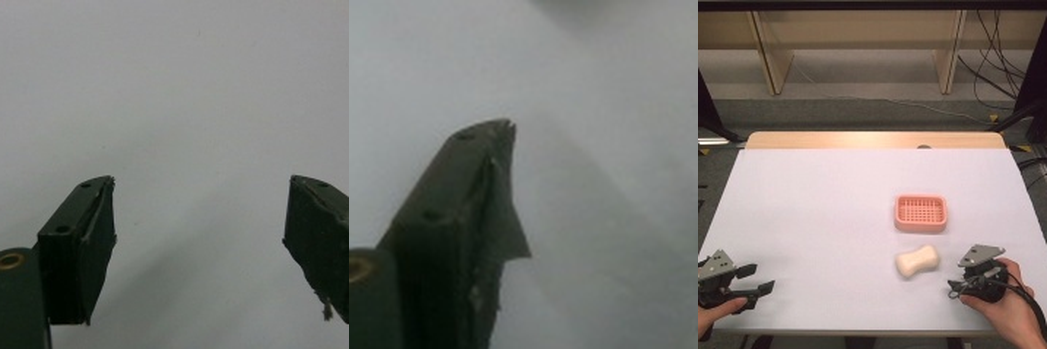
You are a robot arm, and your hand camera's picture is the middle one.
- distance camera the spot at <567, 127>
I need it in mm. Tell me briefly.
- The spot at <567, 127> sits 126 millimetres from the camera.
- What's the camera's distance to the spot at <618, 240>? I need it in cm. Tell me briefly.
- The spot at <618, 240> lies at roughly 12 centimetres from the camera.
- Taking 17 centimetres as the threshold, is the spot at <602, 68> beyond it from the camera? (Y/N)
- N
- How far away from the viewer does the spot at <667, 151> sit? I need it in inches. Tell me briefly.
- The distance from the camera to the spot at <667, 151> is 5 inches.
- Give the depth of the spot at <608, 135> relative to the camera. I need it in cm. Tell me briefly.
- The estimated depth of the spot at <608, 135> from the camera is 13 centimetres.
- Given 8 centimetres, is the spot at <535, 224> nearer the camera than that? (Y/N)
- N
